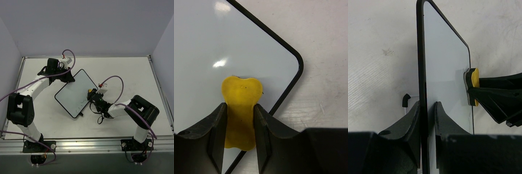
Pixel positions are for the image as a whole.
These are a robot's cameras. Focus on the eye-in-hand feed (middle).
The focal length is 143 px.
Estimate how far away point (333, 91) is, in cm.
15.4
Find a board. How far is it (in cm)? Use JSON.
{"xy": [180, 54], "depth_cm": 14.5}
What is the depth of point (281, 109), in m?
0.174
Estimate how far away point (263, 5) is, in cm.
23.8
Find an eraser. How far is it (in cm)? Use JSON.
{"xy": [241, 90], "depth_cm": 13.4}
